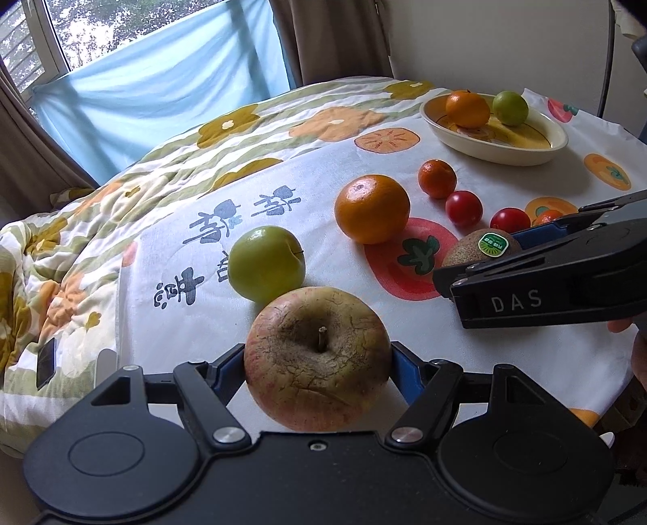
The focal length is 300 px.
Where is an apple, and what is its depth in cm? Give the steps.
Pixel: (318, 350)
Opposite edges: (244, 359), (391, 359)
Apparent size = 391 − 244 = 147 px
Physical size ≈ 6.3 cm
Depth = focal length × physical size ÷ apparent size = 300 × 6.3 ÷ 147 = 12.9 cm
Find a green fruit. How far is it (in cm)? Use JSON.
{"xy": [508, 104], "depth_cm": 29.2}
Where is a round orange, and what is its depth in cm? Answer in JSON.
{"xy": [371, 206], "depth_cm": 21.1}
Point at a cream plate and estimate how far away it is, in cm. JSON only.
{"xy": [513, 139], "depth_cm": 29.9}
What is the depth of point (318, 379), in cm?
11.3
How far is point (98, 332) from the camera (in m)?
0.499
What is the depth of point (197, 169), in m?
0.874
